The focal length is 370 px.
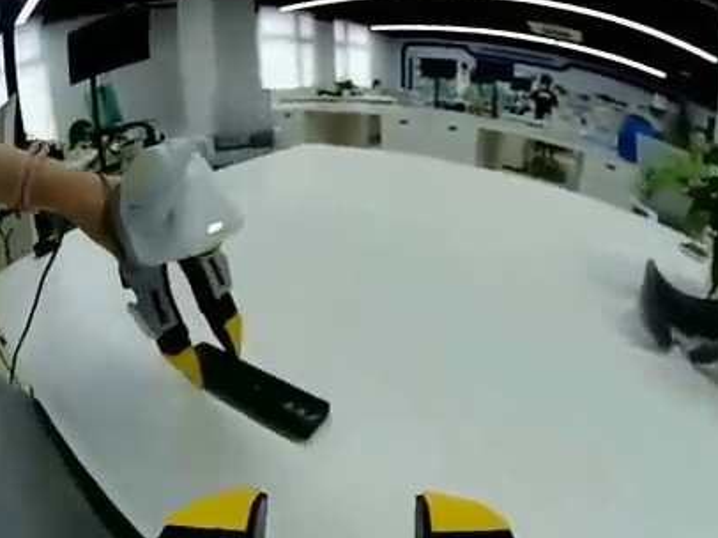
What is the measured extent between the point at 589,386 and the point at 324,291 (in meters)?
0.322

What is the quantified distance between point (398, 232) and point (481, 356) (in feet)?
0.965

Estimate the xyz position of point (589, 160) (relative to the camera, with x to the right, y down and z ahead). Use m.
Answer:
(1.375, -0.681, 1.860)

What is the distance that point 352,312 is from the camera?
0.415 m

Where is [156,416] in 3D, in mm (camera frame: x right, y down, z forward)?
(-175, 125, 271)

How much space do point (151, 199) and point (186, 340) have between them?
0.457ft

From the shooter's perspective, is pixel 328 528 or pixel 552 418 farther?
pixel 552 418

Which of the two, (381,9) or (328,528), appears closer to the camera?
(328,528)

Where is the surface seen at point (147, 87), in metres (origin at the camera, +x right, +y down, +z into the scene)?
(-1.958, -1.803, 2.857)

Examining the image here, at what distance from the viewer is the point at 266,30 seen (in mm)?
3246

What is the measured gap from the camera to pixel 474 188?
85.1cm

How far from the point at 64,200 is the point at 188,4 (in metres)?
3.064

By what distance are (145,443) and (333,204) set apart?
550mm

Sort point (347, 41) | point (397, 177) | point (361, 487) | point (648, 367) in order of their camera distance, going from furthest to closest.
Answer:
1. point (347, 41)
2. point (397, 177)
3. point (648, 367)
4. point (361, 487)

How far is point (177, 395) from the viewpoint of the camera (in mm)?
295

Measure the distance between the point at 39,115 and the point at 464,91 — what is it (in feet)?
14.113

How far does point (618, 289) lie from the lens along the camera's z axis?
18.89 inches

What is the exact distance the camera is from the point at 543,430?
273 mm

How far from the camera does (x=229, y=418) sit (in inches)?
10.98

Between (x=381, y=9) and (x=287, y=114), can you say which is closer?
(x=287, y=114)

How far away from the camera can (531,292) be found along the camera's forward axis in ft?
1.513

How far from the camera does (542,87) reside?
3.377m

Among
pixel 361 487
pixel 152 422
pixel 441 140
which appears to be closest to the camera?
pixel 361 487
